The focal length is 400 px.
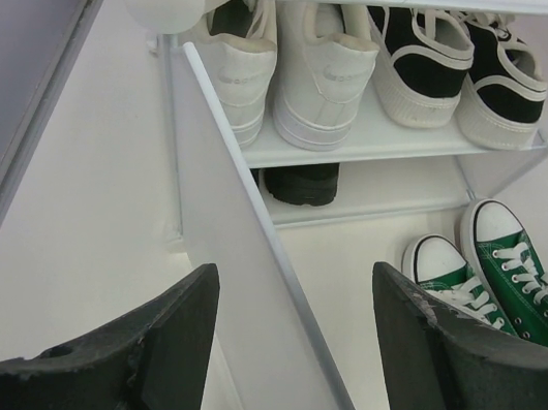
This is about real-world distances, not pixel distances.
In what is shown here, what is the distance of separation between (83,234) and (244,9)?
0.996 feet

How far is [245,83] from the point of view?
0.28 m

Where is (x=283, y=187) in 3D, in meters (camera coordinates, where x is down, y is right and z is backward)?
(-0.020, 0.012, -0.476)

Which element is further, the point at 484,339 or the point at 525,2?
the point at 525,2

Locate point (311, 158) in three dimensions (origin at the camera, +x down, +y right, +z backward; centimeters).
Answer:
(-4.2, 3.5, -36.6)

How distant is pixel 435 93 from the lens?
0.37 metres

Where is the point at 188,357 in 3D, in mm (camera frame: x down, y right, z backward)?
(41, -23, -107)

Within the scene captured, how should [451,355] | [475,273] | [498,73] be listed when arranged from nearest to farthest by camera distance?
[451,355] < [498,73] < [475,273]

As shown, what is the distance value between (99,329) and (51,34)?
24.77 inches

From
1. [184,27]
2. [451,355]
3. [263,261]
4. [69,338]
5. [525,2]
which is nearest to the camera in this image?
[451,355]

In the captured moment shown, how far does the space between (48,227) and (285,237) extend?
10.48 inches

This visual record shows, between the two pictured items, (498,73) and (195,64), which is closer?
(195,64)

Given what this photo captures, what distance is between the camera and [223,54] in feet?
0.86

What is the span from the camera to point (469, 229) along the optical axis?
0.50m

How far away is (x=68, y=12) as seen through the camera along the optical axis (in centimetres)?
62.7

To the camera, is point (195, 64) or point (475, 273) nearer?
point (195, 64)

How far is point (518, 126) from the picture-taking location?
0.38 meters

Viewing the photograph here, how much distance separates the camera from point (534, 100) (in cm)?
35.9

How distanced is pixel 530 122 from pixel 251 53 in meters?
0.29

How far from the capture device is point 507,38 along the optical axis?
377 millimetres

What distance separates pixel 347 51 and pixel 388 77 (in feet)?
0.44

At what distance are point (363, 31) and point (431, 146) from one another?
16.1 cm

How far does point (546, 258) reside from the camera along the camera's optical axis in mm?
542
